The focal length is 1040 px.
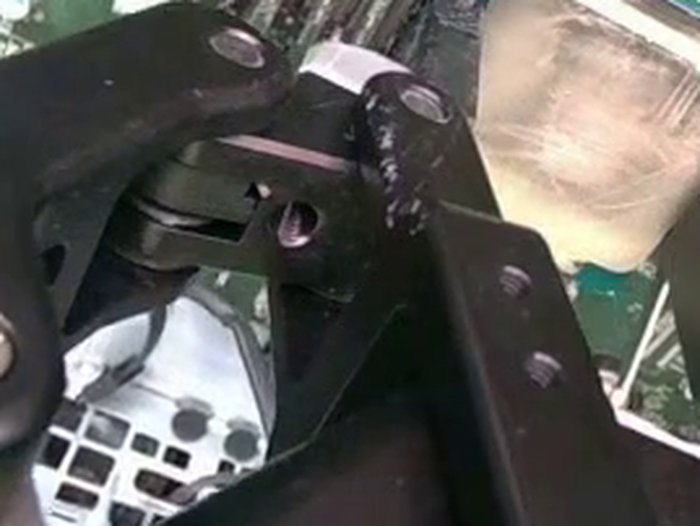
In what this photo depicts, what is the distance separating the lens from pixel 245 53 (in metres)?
0.106

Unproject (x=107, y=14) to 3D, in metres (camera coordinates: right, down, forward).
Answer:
(-0.052, -0.054, 0.232)

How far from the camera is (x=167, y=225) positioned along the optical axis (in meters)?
0.103

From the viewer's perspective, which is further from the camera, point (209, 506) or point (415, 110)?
point (415, 110)

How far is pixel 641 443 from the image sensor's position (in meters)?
0.085

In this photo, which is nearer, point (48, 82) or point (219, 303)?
point (48, 82)

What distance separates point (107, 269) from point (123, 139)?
1.8 centimetres

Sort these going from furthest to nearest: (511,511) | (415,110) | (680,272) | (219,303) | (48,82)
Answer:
1. (219,303)
2. (680,272)
3. (415,110)
4. (48,82)
5. (511,511)

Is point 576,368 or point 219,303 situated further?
point 219,303

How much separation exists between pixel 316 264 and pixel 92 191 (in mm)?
29

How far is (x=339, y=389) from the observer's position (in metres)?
0.099

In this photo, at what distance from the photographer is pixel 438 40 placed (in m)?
0.130

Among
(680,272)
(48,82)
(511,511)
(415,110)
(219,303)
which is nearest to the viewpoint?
(511,511)

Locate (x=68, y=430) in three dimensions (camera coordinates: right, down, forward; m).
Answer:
(-0.078, 0.047, 0.314)

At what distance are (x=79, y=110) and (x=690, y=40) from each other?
0.084 metres

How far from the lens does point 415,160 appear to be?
0.336 ft

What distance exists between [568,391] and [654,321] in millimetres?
198

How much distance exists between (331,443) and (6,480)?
0.021 meters

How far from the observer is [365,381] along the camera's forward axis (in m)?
0.095

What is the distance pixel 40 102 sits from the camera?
87 millimetres

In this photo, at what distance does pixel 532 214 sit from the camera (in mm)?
155

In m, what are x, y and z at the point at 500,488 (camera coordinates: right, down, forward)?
(0.010, 0.015, 0.068)
